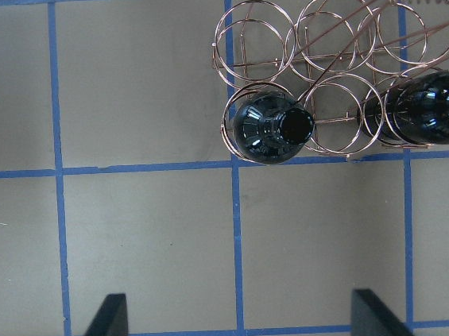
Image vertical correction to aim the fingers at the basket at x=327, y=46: up
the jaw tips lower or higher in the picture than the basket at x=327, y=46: lower
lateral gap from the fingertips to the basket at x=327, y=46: right by 148 mm
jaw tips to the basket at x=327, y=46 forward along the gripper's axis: 360 mm
